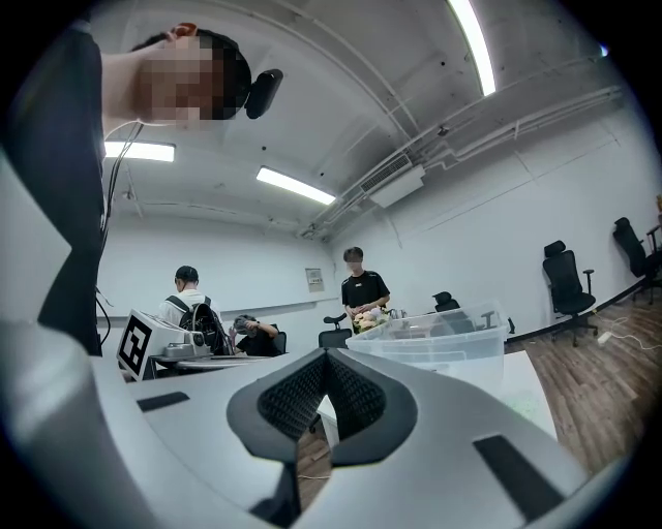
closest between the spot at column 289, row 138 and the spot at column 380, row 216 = spot at column 289, row 138
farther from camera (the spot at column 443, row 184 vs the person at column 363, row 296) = spot at column 443, row 184
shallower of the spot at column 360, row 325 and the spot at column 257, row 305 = spot at column 360, row 325
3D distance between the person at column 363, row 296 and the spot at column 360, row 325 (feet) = 2
